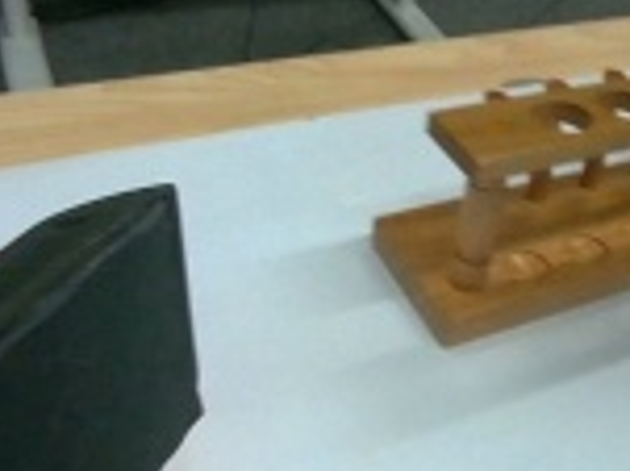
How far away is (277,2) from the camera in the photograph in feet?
6.554

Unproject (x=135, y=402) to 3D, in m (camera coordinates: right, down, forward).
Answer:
(-0.015, 0.015, 0.087)

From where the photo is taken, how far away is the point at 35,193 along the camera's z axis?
0.416 m

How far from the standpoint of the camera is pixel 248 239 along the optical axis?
0.393 m

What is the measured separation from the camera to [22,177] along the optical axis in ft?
1.392

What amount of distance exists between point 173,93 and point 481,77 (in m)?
0.181

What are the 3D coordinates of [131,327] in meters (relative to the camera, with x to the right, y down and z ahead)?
(-0.015, 0.008, 0.086)

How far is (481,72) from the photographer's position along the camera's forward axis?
22.07 inches

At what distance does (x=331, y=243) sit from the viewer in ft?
1.287

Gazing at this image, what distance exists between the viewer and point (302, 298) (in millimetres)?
366

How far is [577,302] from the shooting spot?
36.0 centimetres

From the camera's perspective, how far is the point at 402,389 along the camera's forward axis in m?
0.329

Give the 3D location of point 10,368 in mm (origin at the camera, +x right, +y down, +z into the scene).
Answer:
(-21, 9, 71)

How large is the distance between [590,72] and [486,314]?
0.286 m

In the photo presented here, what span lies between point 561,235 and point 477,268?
2.23 inches

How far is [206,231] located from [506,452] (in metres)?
0.161

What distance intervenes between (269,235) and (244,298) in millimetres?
40
